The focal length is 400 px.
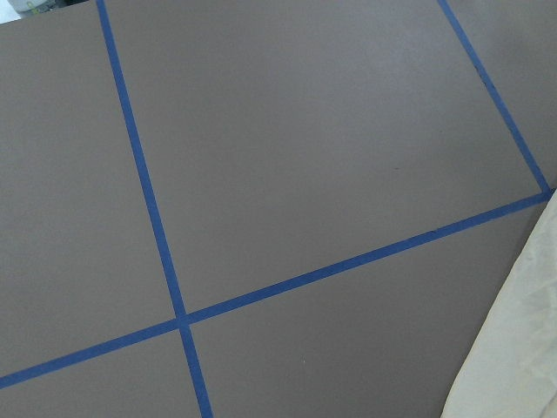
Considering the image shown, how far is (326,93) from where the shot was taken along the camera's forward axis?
0.46 m

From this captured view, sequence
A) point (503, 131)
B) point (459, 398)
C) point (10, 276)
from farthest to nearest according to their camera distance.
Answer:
point (503, 131)
point (10, 276)
point (459, 398)

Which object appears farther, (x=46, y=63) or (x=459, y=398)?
(x=46, y=63)

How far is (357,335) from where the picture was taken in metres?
0.39

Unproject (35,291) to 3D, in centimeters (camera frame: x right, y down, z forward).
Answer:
(-23.6, 7.7, 39.1)

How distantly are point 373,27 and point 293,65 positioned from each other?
0.11 m

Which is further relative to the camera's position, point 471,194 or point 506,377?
point 471,194

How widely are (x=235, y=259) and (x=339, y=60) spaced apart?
0.26 meters

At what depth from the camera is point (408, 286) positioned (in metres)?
0.40

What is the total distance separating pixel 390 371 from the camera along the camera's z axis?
14.86 inches

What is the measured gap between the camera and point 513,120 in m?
0.45

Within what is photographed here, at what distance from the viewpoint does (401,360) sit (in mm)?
380

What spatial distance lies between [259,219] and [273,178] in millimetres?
47

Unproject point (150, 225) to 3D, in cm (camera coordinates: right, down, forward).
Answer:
(-13.0, 1.4, 41.2)

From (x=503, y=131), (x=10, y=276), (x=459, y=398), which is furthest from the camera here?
(x=503, y=131)

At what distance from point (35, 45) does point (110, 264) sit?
0.28 meters

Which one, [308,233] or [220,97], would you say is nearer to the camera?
[308,233]

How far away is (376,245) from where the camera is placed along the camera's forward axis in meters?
0.41

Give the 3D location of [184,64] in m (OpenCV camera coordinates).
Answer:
(-0.109, -0.168, 0.466)

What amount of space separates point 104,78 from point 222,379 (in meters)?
0.35

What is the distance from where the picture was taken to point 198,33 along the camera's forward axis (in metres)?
0.48

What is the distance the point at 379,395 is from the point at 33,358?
1.057ft

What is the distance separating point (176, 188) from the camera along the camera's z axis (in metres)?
0.42
